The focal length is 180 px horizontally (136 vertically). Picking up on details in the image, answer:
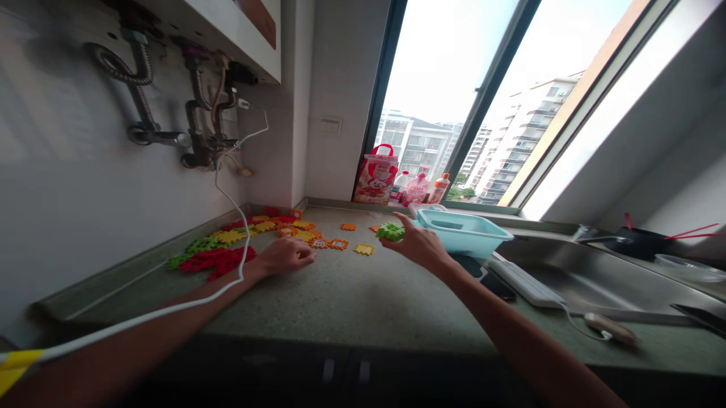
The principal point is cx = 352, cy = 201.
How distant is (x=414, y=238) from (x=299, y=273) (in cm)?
27.1

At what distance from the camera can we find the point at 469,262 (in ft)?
1.926

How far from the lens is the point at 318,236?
1.813 feet

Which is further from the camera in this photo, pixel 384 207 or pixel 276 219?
pixel 384 207

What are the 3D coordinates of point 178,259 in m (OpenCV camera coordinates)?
(-0.394, 0.175, 0.397)

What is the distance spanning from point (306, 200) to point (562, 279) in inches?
48.13

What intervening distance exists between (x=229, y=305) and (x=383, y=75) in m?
1.015

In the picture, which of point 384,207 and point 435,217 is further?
point 384,207

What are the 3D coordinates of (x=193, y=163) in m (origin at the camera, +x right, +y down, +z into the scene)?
(-0.364, -0.115, 0.403)

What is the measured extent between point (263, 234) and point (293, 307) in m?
0.300

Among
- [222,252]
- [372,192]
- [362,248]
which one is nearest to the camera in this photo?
[222,252]

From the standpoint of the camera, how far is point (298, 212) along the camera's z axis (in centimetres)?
65.6

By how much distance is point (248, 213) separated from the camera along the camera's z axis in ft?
2.148

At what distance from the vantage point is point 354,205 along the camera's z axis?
83.1cm

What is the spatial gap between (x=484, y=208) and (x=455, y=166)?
1.513 ft

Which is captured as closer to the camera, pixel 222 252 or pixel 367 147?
pixel 222 252

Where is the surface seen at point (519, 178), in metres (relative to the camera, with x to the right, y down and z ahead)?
(0.972, -0.176, 1.013)

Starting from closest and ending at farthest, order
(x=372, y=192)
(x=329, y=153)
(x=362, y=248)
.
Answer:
(x=362, y=248) → (x=329, y=153) → (x=372, y=192)

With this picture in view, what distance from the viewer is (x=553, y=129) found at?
848mm

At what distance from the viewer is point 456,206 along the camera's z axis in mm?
1029

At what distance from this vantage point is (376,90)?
0.694m

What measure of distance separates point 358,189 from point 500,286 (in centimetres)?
60.3

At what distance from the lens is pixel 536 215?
0.872 metres
